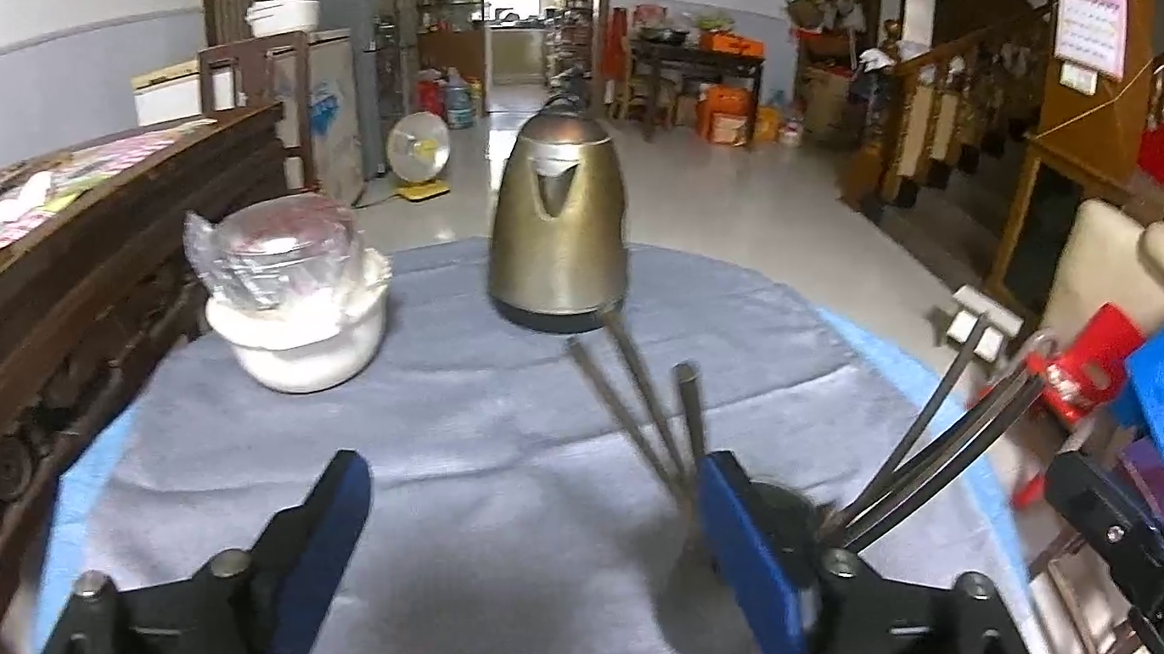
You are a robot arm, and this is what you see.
Q: Where the brass kettle is the reference, is the white bowl located at (265,341) right or left of it in the photo?
A: left
Q: Does the brass kettle measure over 0.3 m across? (Y/N)
A: N.
